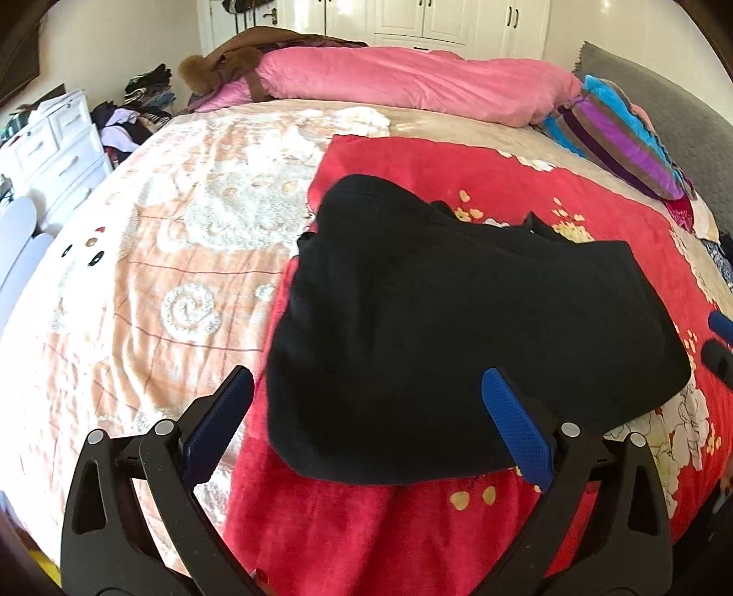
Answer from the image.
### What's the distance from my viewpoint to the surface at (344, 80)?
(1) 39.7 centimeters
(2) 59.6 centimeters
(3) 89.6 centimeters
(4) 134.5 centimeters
(2)

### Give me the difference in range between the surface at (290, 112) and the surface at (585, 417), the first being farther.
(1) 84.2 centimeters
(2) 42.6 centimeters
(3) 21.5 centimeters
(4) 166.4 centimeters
(2)

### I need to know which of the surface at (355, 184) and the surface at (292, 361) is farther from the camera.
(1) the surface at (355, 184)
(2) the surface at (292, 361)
(1)

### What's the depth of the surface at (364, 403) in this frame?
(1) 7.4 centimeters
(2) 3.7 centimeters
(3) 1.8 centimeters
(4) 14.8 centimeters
(4)

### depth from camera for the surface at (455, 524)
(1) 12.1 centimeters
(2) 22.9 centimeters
(1)

